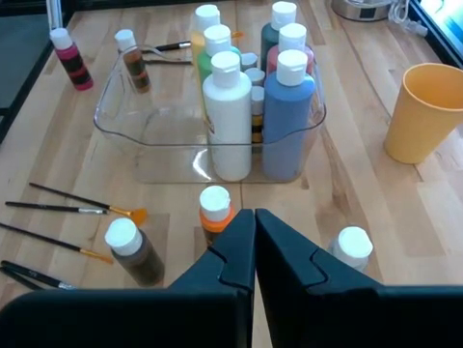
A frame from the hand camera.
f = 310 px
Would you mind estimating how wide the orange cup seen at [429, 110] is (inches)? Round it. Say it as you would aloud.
Three inches.
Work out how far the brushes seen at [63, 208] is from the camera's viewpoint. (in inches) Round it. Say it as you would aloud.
Sixteen inches.
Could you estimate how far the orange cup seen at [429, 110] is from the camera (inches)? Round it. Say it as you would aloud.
Thirteen inches.
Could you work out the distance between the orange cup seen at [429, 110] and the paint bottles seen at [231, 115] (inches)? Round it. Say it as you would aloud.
Eight inches.
